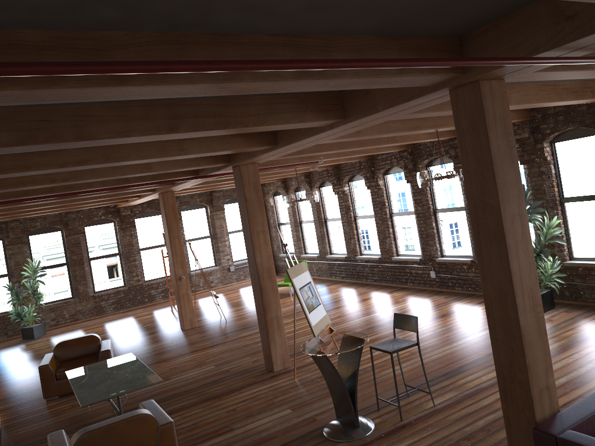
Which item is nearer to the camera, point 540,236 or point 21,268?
point 540,236

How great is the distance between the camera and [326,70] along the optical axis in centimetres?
306

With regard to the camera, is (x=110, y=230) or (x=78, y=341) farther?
(x=110, y=230)

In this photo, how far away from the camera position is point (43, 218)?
14.5m

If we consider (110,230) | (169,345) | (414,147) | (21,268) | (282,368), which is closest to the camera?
(282,368)

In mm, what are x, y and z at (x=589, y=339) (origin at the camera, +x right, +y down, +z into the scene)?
(3833, 1842, 6757)

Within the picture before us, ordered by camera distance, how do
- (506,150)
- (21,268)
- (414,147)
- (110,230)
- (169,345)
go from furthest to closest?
(110,230) → (21,268) → (414,147) → (169,345) → (506,150)

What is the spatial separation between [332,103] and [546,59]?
209 centimetres

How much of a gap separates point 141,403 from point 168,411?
1.33 meters

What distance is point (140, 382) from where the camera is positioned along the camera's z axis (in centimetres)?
624

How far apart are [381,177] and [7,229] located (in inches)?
400

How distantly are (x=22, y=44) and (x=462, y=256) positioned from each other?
9.74 meters

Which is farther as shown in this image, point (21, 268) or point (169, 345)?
point (21, 268)

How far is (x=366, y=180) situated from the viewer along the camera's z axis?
41.7ft

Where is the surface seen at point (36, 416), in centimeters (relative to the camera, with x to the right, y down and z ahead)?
(-371, 310, 734)

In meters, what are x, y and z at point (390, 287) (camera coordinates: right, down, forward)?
(2.22, 2.11, 12.34)

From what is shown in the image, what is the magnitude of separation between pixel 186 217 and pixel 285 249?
1031 cm

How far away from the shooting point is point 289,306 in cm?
1201

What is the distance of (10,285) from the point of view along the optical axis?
1322 centimetres

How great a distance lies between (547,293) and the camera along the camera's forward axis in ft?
27.3

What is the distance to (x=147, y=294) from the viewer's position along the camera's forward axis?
15.7m

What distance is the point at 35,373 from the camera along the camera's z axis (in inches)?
386

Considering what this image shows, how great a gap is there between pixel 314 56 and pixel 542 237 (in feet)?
21.9
